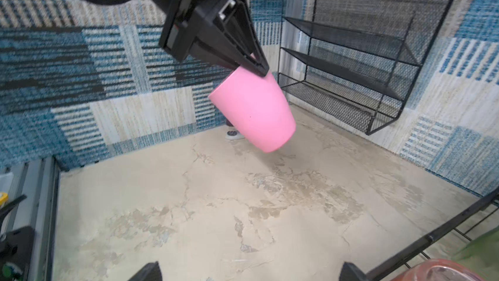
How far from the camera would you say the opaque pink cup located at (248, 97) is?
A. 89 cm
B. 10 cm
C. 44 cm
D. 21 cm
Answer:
D
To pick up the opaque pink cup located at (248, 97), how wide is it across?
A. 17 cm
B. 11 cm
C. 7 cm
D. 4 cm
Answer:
C
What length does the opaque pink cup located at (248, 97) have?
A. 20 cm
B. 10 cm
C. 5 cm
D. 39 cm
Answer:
B
